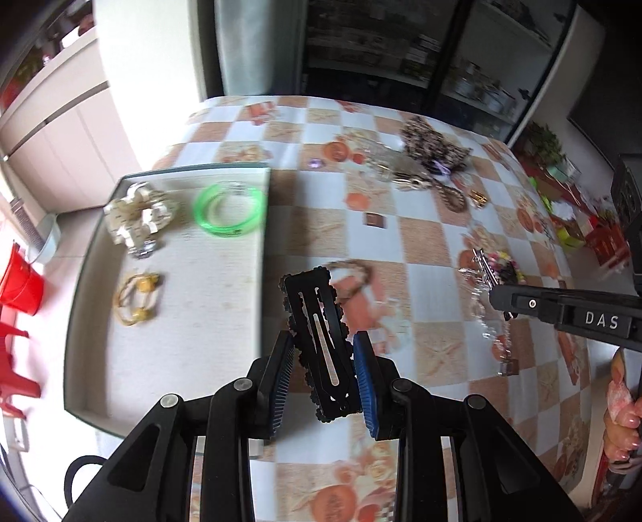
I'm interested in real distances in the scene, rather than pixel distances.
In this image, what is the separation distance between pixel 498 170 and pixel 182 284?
1.847 feet

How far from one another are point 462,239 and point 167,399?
0.334 meters

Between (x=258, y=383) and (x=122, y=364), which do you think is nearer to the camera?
(x=258, y=383)

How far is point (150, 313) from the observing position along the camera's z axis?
19.5 cm

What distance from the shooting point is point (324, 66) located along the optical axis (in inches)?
24.07

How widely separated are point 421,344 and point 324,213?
0.177 m

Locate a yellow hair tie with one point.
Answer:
(137, 299)

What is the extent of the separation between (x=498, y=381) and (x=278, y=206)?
324mm

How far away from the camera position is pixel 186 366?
184 mm

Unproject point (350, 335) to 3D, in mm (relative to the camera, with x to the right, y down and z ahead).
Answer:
(24, 55, 219)

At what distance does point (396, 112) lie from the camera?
1.408 feet

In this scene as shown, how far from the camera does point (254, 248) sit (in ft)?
0.802

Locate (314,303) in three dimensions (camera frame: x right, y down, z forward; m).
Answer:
(-0.005, 0.015, 0.127)

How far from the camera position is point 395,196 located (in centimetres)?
30.3

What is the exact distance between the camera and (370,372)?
8.4 cm

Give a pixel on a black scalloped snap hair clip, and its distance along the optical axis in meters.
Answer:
(319, 341), 0.123 meters

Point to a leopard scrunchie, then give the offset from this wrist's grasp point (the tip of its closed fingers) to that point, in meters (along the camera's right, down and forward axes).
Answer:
(433, 147), offset (0.165, -0.226, 0.181)

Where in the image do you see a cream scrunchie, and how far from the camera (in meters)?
(138, 217), 0.216 meters

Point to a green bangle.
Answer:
(228, 213)

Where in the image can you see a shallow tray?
(257, 256)

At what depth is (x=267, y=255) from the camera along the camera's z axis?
0.806ft

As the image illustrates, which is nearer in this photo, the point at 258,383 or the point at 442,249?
the point at 258,383

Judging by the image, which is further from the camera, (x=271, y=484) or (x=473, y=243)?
(x=473, y=243)
